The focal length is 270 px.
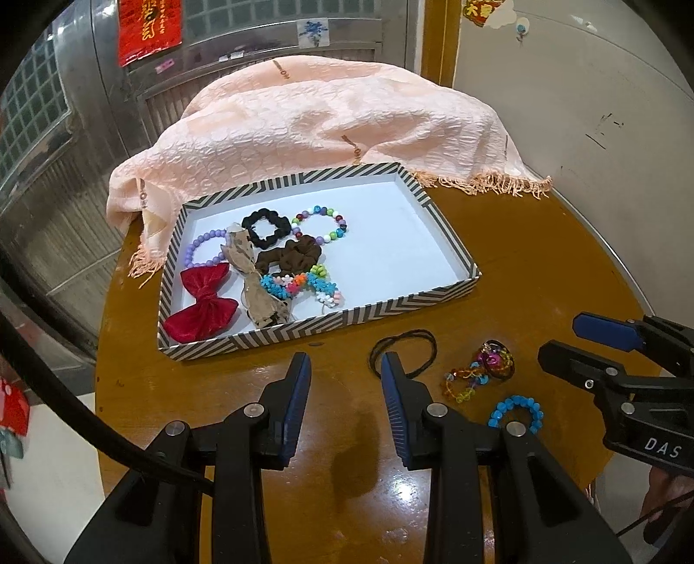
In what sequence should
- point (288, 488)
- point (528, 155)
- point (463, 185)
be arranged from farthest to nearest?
point (528, 155), point (463, 185), point (288, 488)

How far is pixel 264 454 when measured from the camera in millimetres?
64

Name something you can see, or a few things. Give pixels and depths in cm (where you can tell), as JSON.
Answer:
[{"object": "lilac bead bracelet", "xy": [203, 250]}, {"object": "red velvet bow", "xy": [202, 304], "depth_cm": 24.6}, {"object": "black scrunchie", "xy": [266, 227], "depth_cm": 33.2}, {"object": "multicoloured bead bracelet", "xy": [320, 226]}, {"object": "brown scrunchie", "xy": [289, 257], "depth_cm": 27.5}, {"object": "bright beaded strand", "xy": [299, 284]}]

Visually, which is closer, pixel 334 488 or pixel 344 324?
pixel 334 488

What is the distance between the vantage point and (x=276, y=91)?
38.6cm

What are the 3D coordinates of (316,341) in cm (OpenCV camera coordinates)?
(-2.9, 4.8, 24.9)

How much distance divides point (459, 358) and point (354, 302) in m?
0.121

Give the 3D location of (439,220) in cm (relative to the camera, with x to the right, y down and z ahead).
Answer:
(11.2, -8.7, 30.4)

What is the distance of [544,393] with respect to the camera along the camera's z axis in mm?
207

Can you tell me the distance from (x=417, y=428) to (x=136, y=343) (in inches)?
12.71

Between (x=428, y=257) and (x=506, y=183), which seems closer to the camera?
(x=428, y=257)

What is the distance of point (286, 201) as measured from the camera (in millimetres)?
360

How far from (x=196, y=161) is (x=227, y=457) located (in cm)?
40.0

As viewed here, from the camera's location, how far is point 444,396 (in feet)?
0.709

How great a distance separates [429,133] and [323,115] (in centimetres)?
17.7

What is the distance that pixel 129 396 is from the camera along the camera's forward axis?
0.669ft

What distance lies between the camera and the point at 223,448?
0.058 m

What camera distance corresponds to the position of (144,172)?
0.970 ft
